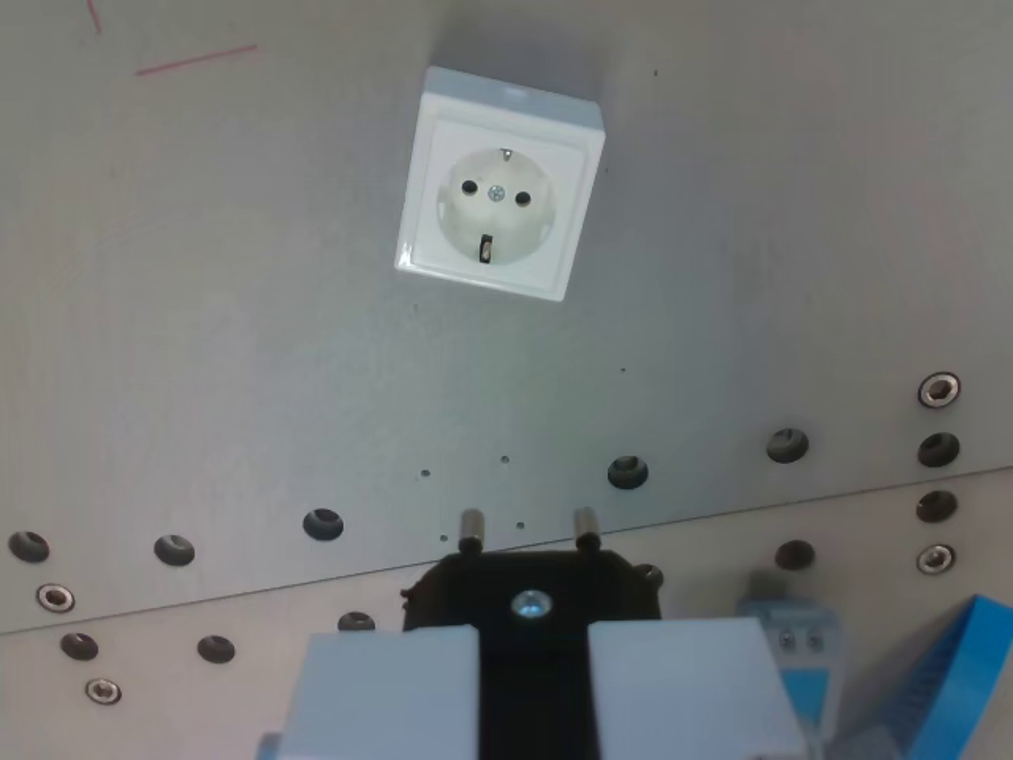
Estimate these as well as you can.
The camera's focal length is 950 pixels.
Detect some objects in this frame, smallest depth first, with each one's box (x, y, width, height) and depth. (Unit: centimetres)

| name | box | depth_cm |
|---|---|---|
| white power socket | [396, 66, 209, 235] | 33.0 |
| blue plastic part | [782, 668, 47, 59] | 43.5 |
| blue plastic part | [878, 597, 135, 163] | 46.1 |

